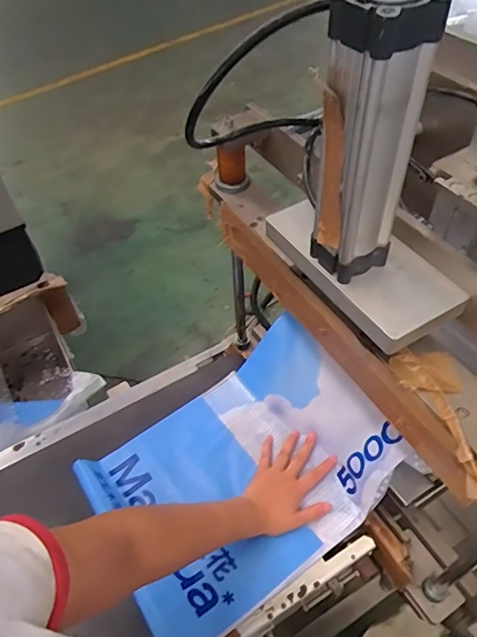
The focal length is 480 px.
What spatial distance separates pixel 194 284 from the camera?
7.231 ft

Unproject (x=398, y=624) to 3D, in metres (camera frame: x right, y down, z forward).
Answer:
(0.379, 0.724, 1.133)

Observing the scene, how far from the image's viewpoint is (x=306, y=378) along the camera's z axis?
76.3 cm

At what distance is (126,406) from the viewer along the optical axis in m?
0.814

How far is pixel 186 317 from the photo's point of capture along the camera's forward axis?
207.3 centimetres

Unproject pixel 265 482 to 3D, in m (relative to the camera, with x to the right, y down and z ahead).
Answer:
(0.039, 0.236, 0.688)

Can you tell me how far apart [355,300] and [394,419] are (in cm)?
14.2

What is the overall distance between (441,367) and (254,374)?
36.4 cm

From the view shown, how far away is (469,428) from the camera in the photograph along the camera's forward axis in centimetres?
45.4

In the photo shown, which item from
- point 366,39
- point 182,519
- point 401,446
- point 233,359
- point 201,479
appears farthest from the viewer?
point 233,359

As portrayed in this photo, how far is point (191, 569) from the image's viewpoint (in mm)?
641

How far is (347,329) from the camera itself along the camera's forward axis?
1.796 feet

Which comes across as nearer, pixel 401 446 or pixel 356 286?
pixel 356 286

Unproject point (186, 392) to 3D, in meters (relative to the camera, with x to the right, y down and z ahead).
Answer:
(-0.089, 0.126, 0.815)

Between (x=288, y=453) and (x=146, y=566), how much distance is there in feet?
1.020

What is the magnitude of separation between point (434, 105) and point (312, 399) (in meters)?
0.453

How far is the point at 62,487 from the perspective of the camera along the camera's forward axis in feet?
2.369

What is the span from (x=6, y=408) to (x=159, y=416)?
1.275 feet

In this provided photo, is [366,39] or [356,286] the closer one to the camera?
[366,39]

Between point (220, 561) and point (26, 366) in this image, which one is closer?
point (220, 561)

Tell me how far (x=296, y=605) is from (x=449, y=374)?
375mm

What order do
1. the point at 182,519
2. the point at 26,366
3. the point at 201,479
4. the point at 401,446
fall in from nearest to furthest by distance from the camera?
1. the point at 182,519
2. the point at 401,446
3. the point at 201,479
4. the point at 26,366

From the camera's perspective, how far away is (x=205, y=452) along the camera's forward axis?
0.742 metres
